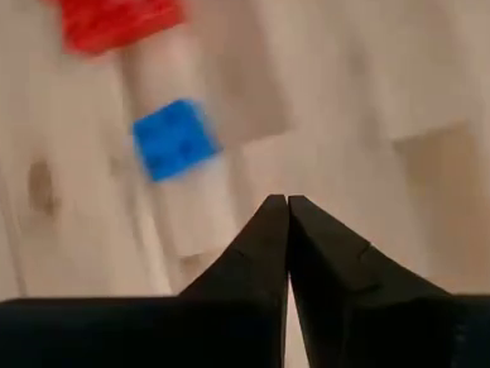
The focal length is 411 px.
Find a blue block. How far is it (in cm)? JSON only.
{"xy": [176, 139], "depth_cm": 20.6}
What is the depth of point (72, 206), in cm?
23.9
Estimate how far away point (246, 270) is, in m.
0.066
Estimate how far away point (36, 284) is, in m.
0.241
